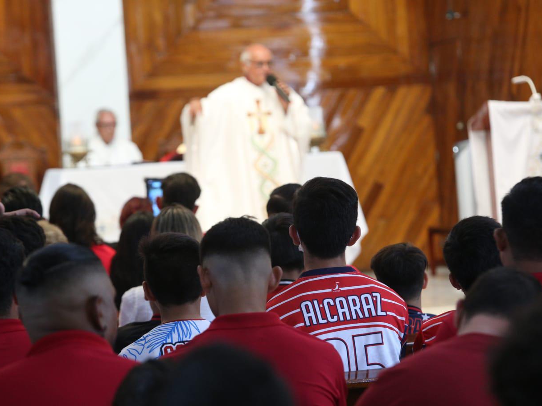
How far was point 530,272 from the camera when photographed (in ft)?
15.0

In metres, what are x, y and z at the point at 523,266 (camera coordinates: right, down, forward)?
(0.71, 0.18, 4.61)

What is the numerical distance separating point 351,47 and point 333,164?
3834 millimetres

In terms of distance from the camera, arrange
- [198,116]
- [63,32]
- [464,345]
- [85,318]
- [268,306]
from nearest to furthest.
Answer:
[464,345] < [85,318] < [268,306] < [198,116] < [63,32]

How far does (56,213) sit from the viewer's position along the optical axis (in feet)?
27.3

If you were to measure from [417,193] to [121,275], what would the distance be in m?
11.4

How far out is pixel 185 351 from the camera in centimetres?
357

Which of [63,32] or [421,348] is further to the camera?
[63,32]

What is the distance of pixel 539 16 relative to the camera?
16.2 m

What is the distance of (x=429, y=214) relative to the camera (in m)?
18.4

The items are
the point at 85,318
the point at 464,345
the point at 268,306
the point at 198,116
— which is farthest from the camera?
the point at 198,116

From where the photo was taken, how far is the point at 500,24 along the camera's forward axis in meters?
17.1

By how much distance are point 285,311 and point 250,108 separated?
31.9ft

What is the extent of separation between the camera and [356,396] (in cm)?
453

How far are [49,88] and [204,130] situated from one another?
4165 millimetres

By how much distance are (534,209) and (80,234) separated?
3.97m

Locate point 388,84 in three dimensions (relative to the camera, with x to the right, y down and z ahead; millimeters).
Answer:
(1319, -1334, 18464)

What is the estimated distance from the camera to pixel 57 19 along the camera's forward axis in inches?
689

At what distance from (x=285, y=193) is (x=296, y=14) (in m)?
10.3

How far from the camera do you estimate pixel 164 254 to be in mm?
4845

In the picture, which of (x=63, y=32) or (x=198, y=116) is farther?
(x=63, y=32)

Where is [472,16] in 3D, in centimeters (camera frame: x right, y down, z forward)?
(216, -200, 1763)
